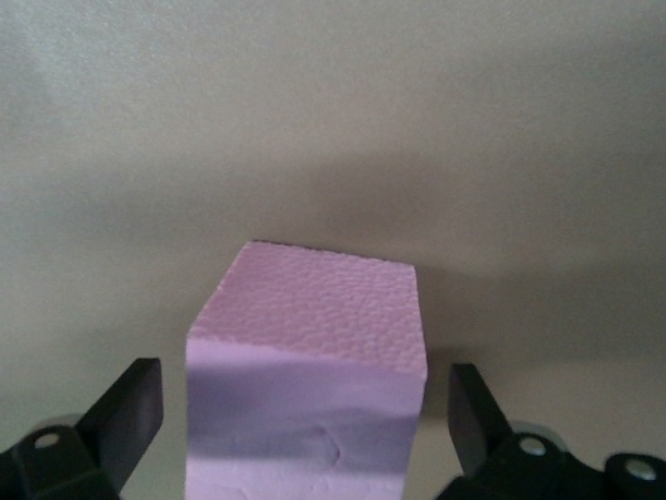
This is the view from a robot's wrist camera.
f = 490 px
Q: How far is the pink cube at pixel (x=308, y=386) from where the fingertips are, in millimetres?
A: 51 mm
